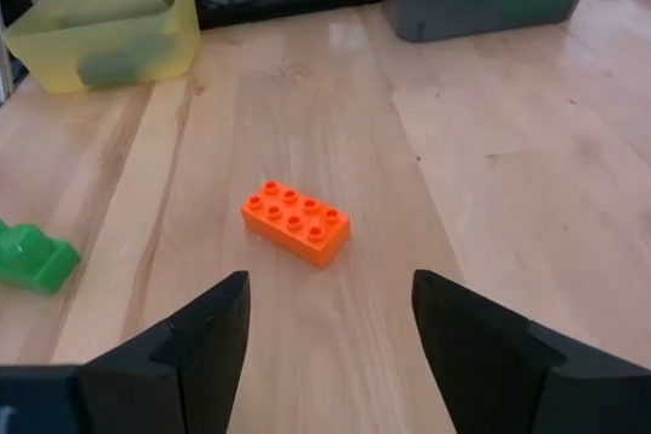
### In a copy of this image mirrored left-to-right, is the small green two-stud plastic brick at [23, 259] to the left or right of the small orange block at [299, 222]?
Right

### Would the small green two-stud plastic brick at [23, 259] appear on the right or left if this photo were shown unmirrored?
Left

